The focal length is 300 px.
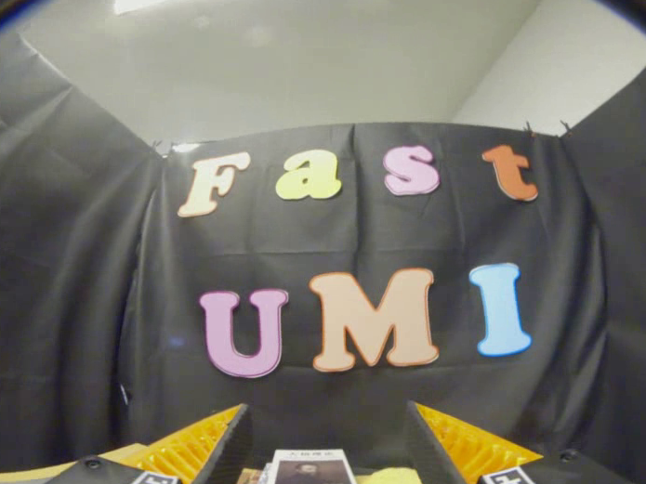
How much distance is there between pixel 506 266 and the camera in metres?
0.772

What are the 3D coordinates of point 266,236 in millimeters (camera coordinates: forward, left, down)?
(995, 186, -24)

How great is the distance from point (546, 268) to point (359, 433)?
778 mm

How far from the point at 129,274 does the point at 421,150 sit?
3.989 ft

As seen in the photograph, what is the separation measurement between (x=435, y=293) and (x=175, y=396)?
0.893 m

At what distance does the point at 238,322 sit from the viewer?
87.1 cm

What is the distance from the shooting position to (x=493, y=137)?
102.0 centimetres

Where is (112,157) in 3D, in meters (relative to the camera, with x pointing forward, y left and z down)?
(1.042, 0.895, -0.465)

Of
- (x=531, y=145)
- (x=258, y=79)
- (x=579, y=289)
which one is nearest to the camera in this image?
(x=579, y=289)

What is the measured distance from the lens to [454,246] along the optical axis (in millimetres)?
841

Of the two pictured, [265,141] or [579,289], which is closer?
[579,289]

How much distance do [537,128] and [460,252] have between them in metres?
1.104

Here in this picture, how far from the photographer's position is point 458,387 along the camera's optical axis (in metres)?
0.651

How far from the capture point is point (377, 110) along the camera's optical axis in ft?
7.556

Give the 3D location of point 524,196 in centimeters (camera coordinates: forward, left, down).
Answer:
(86.3, -67.0, -20.8)

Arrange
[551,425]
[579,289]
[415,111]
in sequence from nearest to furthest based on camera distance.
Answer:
[551,425], [579,289], [415,111]

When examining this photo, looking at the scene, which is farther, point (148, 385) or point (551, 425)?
point (148, 385)

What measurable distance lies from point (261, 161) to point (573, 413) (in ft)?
4.888

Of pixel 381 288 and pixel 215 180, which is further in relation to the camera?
pixel 215 180

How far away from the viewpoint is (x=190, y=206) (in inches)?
44.94

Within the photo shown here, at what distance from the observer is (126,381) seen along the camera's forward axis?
0.803 meters

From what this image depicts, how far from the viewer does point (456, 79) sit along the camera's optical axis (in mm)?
1943

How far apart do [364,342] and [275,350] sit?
258 millimetres
